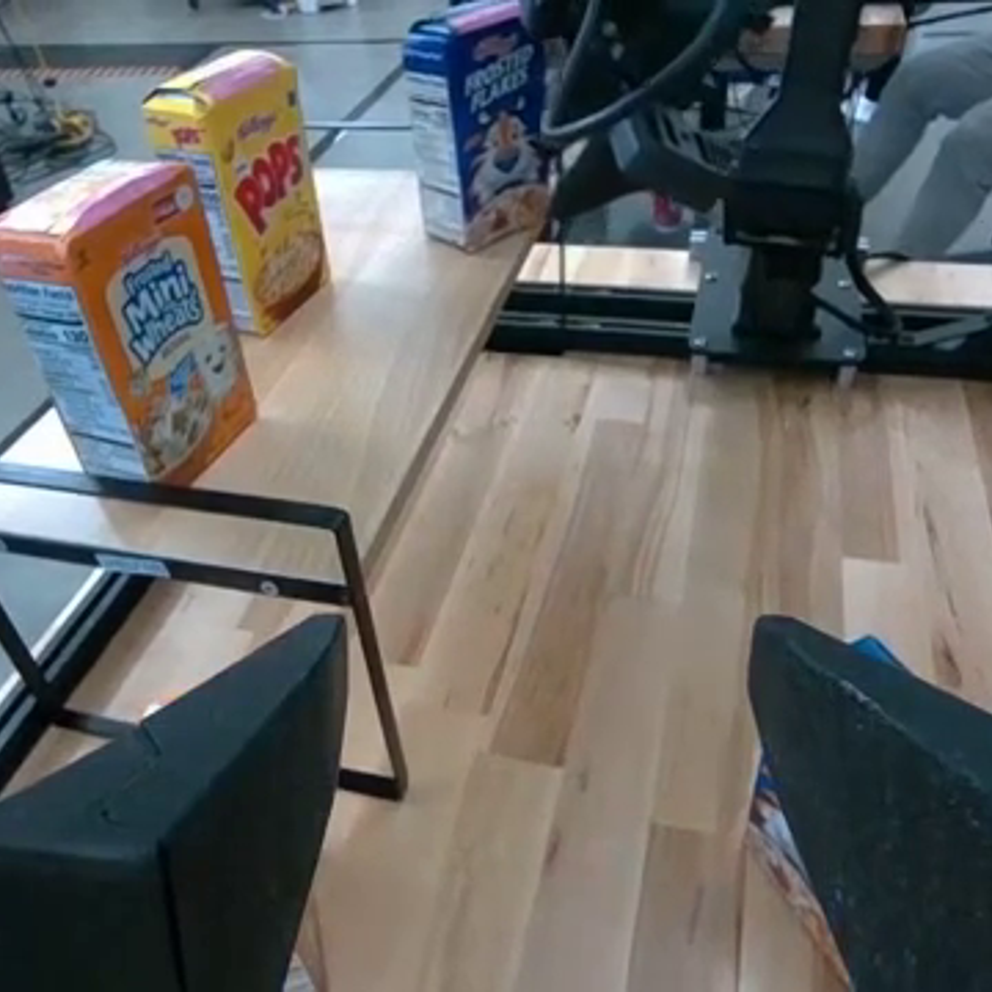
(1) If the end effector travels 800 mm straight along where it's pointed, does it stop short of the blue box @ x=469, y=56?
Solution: no
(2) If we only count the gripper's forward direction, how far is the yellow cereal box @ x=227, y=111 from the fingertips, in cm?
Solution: I'd say 36.1 cm.
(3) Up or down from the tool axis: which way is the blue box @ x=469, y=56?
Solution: Move up.
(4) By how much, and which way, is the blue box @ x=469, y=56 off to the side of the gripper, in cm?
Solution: Probably 1.7 cm left.
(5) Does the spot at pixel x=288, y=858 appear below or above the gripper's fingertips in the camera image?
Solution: In the camera image, the spot at pixel x=288, y=858 is below the gripper's fingertips.
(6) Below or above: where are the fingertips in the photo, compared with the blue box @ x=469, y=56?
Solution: The fingertips appear below the blue box @ x=469, y=56 in the photo.
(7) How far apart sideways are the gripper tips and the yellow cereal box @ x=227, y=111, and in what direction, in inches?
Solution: Roughly 5.2 in left.
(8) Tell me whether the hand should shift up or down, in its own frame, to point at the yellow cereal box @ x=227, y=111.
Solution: It's up in the gripper's frame.
